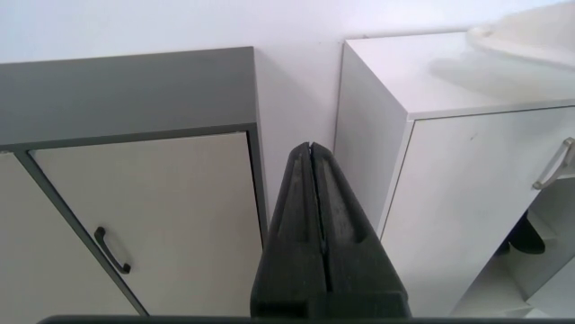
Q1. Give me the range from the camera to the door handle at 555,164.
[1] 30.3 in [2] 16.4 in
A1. 2

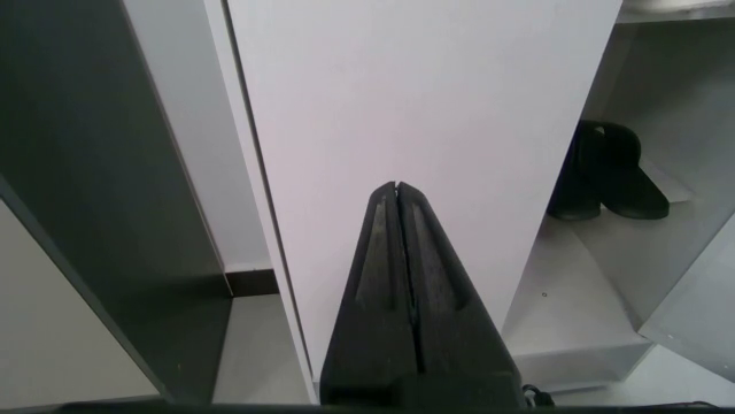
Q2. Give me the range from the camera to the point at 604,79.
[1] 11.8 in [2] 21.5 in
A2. 2

